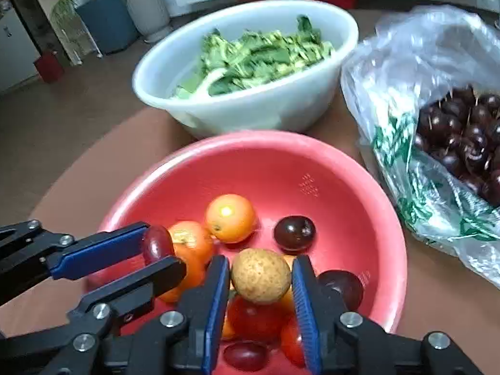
A grasp on the grape requires a jaw opening of about 1.5 cm.
The picture puts the yellow-brown round fruit at a depth of 11.7 cm.
The yellow-brown round fruit near (261,275) and the grape near (157,243) are 5.4 cm apart.
